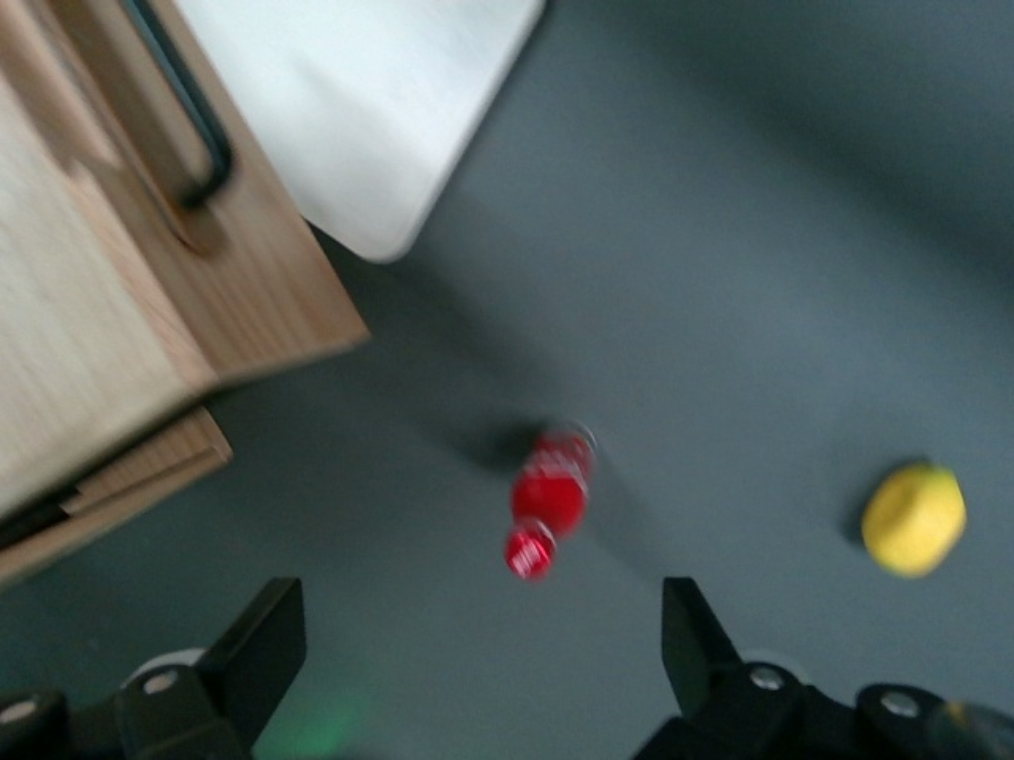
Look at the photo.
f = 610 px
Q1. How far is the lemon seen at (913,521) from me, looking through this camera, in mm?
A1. Close to 451 millimeters.

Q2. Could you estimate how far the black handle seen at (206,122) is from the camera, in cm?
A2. Its depth is about 27.5 centimeters.

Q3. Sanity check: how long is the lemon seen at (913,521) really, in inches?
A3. I make the lemon seen at (913,521) about 3.5 inches.

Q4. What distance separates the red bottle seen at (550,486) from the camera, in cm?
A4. Roughly 41.3 centimeters.

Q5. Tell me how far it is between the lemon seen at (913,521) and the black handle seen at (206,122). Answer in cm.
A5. Roughly 52.1 centimeters.

